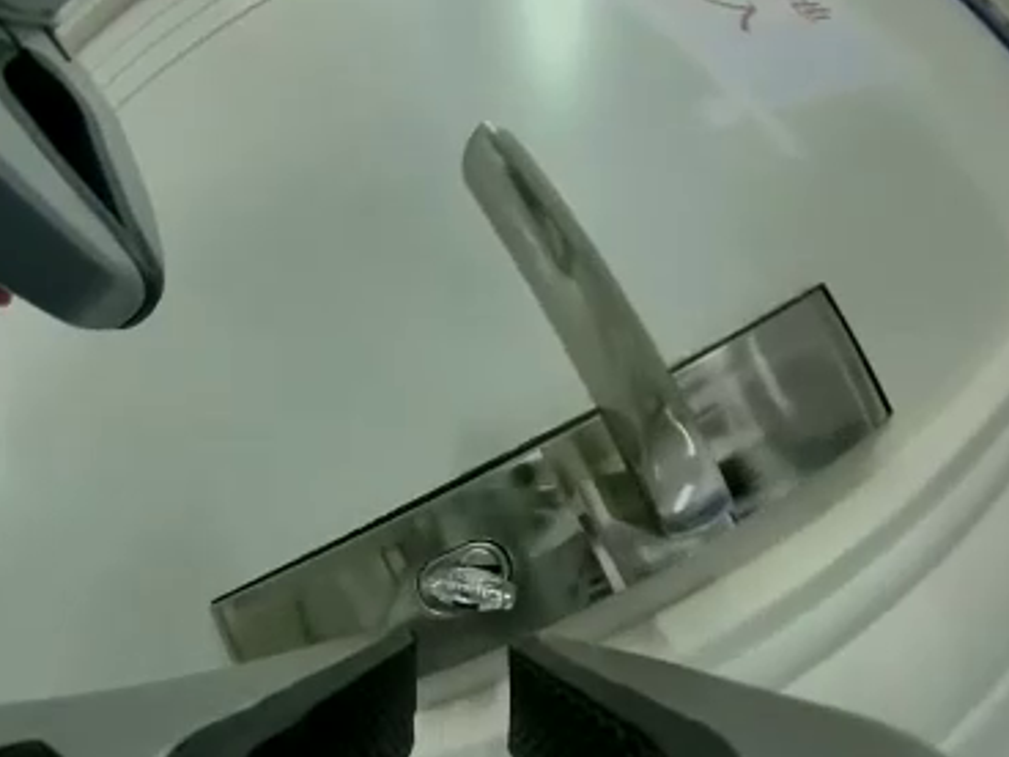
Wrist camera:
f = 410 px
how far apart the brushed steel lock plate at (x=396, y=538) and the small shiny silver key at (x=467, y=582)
Straight line: 34 millimetres.
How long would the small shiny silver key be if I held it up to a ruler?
About 39 millimetres, I think.
